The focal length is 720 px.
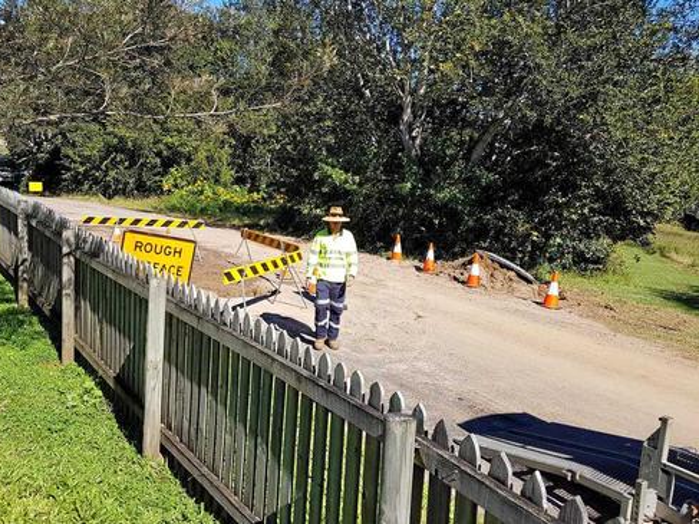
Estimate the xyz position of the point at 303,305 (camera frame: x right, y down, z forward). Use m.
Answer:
(-0.76, 0.71, 11.84)

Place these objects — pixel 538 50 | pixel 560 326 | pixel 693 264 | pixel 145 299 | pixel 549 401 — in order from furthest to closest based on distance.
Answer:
pixel 693 264 > pixel 538 50 > pixel 560 326 > pixel 549 401 > pixel 145 299

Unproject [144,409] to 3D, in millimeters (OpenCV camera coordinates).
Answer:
(-1596, 1150, 5509)

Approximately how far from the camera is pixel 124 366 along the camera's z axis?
20.2 ft

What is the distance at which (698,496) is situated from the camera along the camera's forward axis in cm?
484

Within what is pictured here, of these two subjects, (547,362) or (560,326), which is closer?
(547,362)

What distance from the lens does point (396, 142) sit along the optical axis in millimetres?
20665

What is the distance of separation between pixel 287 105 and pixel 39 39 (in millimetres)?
2137

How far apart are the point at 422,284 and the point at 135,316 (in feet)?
32.5

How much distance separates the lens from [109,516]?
4338 millimetres

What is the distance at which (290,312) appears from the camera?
11219mm

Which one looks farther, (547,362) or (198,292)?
(547,362)

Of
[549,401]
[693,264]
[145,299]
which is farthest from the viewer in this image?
[693,264]

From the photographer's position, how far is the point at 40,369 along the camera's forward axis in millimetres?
7137

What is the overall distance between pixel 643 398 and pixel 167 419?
5.74 meters

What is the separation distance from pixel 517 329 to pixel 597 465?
6.28m

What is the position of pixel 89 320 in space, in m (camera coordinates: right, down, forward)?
(-2.62, 0.59, 7.12)

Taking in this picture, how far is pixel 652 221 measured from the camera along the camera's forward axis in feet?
63.3

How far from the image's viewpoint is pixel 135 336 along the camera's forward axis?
19.3 ft

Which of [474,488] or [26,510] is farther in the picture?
[26,510]

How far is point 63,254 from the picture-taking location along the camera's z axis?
297 inches

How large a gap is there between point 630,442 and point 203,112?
490cm

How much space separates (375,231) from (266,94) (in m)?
14.6
